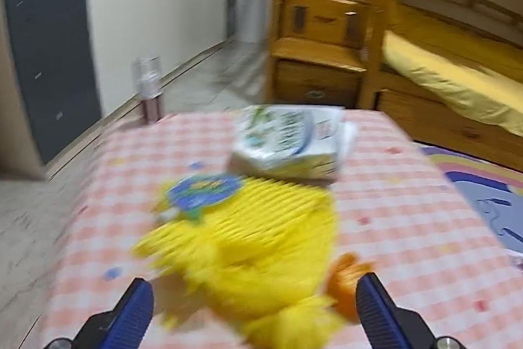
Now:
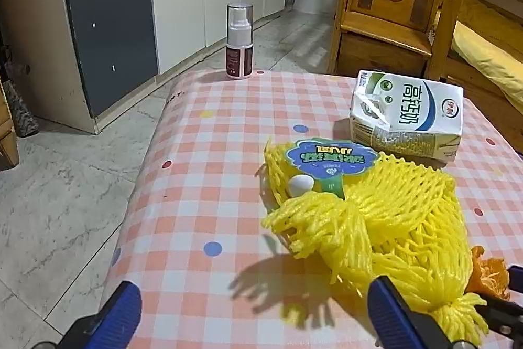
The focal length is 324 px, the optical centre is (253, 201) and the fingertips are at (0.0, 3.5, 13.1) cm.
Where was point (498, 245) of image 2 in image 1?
[382, 249]
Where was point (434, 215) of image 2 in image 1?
[295, 230]
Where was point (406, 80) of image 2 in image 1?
[289, 109]
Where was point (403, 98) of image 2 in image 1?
[284, 126]
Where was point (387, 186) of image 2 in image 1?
[247, 210]
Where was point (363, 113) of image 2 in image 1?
[246, 146]
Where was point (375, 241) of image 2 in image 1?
[234, 258]
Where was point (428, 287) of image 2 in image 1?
[270, 293]
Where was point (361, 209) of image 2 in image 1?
[213, 233]
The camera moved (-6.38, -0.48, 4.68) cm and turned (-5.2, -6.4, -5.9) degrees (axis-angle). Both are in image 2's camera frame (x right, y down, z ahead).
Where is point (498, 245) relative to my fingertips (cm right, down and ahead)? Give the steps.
In image 1: (382, 249)
Lens distortion: too large to triangulate
Depth by eye ≈ 21.3 cm
Right of the camera ≈ 20.6 cm
Down from the camera ≈ 3.7 cm
From the fingertips = (right, down, depth) - fingertips = (20.6, 3.7, 21.3) - (0.0, 3.5, 13.1) = (20.6, 0.2, 8.2) cm
Would the fingertips close on that exact spot? no
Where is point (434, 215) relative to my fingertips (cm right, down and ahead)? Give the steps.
In image 1: (295, 230)
Lens distortion: too large to triangulate
Depth by eye ≈ 19.3 cm
Right of the camera ≈ 12.1 cm
Down from the camera ≈ 0.9 cm
From the fingertips = (right, down, depth) - fingertips = (12.1, 0.9, 19.3) - (0.0, 3.5, 13.1) = (12.1, -2.6, 6.2) cm
Would the fingertips close on that exact spot? no
